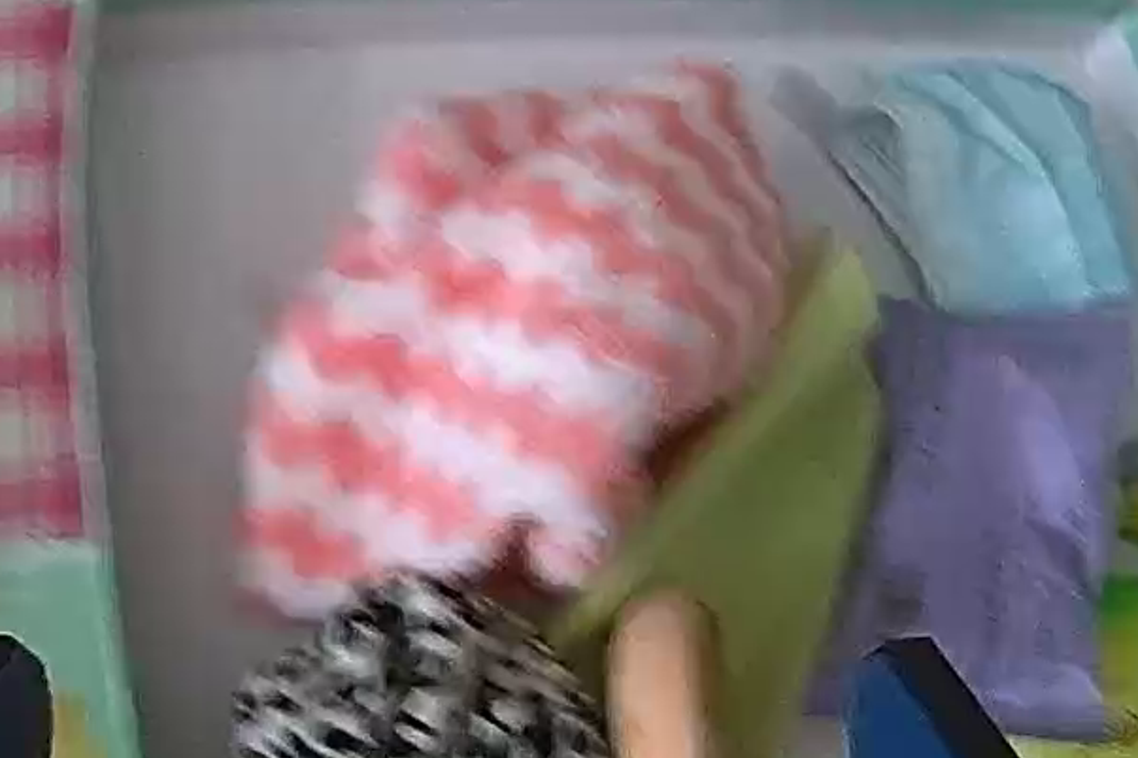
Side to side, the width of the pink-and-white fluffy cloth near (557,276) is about 9.3 centimeters.
